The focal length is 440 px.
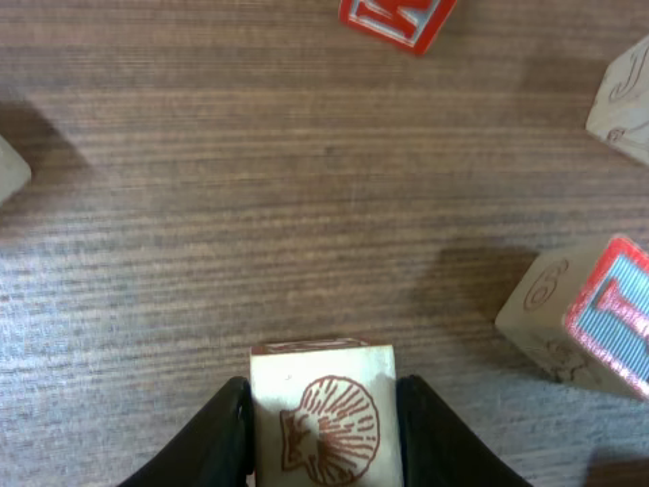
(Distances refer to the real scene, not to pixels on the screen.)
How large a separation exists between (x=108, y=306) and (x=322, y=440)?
67 millimetres

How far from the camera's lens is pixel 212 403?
7.9 cm

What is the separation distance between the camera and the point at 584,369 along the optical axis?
0.357ft

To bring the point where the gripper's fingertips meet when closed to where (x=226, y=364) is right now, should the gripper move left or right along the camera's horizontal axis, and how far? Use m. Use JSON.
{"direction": "left", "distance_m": 0.026}

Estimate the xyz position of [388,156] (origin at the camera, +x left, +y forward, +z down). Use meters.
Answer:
(-0.020, 0.135, -0.027)

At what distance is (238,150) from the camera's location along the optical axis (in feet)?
0.421

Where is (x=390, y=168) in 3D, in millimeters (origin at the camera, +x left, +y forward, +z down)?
(-20, 134, -23)

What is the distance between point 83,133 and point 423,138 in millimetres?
100

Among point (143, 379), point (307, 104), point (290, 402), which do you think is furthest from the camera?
point (307, 104)

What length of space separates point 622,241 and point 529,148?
0.049 meters

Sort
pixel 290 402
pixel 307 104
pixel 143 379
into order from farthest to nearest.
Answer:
pixel 307 104, pixel 143 379, pixel 290 402

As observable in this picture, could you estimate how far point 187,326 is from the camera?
117 mm

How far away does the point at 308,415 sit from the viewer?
89mm

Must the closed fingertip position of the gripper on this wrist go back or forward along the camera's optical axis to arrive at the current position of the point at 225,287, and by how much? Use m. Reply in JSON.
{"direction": "forward", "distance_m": 0.025}

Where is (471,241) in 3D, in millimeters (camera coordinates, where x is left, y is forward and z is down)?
(-45, 134, -1)

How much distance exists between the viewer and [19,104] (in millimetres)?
122

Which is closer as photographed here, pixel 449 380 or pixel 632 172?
pixel 449 380

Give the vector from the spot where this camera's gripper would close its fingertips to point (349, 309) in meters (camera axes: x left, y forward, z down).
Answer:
(-0.007, 0.030, -0.015)

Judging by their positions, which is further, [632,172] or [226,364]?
[632,172]

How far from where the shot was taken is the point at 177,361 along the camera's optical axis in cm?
11.6

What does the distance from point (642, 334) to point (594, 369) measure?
0.045ft

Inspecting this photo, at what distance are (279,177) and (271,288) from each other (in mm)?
32

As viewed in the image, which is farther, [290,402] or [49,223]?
[49,223]

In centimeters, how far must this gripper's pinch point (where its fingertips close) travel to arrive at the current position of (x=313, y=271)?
4.0

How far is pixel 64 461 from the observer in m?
0.108

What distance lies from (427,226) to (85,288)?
3.82 inches

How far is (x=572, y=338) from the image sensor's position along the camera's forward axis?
0.100 m
